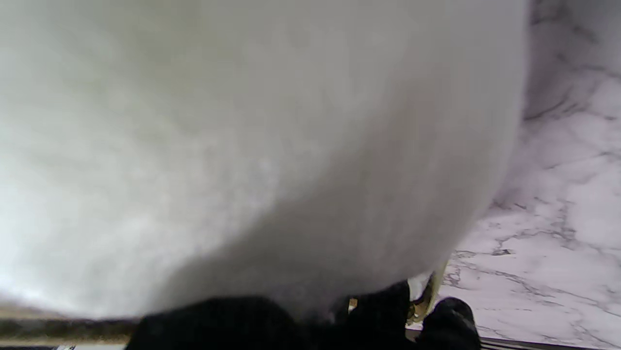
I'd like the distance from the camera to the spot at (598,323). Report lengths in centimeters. 25.1 cm
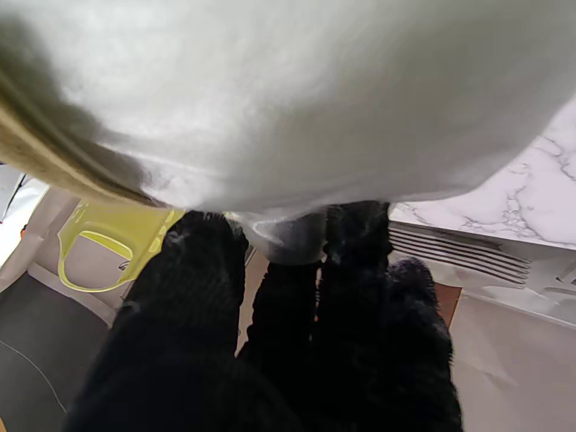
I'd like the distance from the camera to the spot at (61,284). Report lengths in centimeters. 73.2 cm
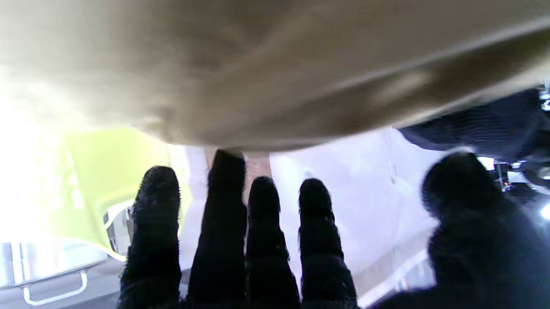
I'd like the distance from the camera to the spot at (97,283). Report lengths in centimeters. 41.1 cm
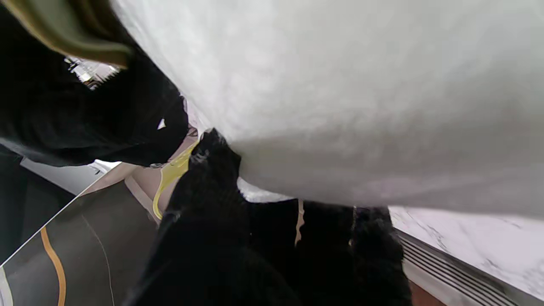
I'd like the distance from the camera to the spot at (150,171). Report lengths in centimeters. 82.4 cm
